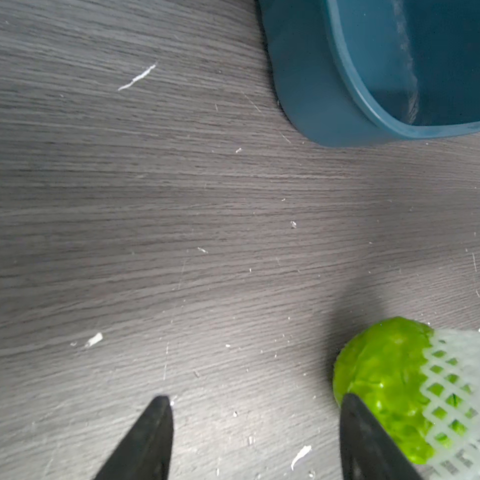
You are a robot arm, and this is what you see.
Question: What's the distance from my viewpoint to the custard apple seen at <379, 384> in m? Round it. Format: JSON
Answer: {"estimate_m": 0.17}

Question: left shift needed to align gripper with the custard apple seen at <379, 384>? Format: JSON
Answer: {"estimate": false}

